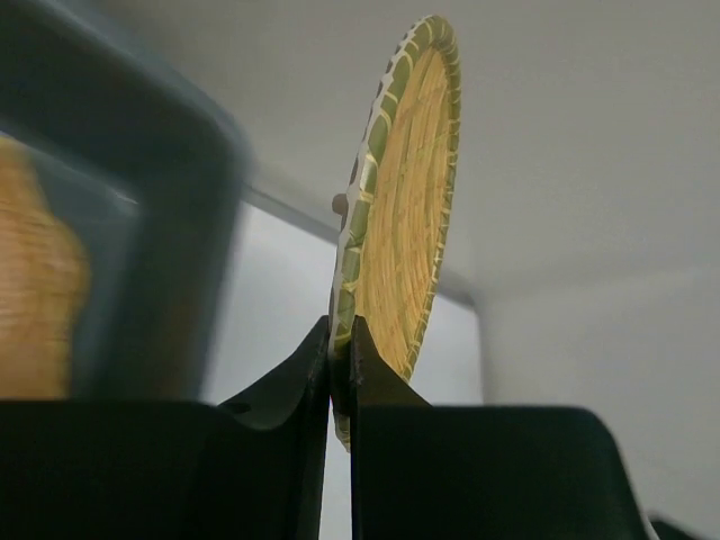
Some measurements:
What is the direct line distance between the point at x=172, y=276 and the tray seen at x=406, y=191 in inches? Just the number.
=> 11.4
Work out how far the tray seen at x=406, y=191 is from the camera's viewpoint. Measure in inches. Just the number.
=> 6.8
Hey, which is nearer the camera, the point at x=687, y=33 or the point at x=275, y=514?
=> point at x=275, y=514
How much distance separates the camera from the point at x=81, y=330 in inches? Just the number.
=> 14.8
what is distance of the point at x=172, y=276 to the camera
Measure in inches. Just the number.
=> 15.4
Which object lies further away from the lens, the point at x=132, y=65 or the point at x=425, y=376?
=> point at x=425, y=376
